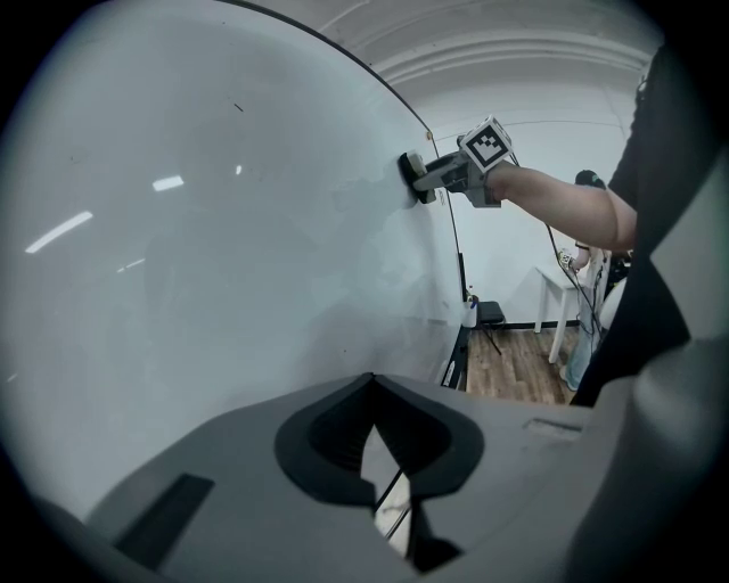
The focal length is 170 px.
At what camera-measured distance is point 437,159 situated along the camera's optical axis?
1.015ft

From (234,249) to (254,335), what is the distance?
0.207 ft

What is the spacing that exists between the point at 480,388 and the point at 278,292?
1.636 meters

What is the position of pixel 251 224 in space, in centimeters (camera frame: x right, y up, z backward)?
(-8.6, 4.8, -10.9)

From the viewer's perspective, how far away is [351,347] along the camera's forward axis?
0.189m

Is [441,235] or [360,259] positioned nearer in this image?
[360,259]

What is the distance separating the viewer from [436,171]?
10.75 inches

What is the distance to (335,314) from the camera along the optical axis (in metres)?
0.173

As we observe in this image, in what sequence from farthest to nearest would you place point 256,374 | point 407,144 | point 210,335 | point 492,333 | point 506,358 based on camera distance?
1. point 492,333
2. point 506,358
3. point 407,144
4. point 256,374
5. point 210,335

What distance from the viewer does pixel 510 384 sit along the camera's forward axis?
3.464 ft

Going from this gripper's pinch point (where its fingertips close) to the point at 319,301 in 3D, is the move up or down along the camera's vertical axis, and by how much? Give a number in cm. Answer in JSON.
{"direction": "up", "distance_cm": 4.3}

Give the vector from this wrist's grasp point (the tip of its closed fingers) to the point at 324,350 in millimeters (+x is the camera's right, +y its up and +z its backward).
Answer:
(-50, -5, -50)

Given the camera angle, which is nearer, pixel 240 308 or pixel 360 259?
pixel 240 308

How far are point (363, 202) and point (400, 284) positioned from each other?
5.50 inches

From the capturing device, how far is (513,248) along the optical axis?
4.584ft

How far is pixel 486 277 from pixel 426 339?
1.691 m

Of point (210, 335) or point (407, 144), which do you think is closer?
point (210, 335)

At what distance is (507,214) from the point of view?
1331 mm

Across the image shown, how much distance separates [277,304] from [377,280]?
13.6 centimetres

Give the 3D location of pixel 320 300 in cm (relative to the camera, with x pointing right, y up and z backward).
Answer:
(-4.4, -1.0, -15.9)

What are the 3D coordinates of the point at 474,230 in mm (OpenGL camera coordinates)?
(1096, 609, -1550)

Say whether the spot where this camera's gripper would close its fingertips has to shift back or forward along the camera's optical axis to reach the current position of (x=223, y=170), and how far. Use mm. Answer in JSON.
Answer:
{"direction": "back", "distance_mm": 22}

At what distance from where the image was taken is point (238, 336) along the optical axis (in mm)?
102

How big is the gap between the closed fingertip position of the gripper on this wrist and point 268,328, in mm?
88

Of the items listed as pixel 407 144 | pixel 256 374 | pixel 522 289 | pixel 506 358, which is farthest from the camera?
pixel 522 289

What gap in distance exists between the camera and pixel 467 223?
5.145ft

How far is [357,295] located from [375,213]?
122 mm
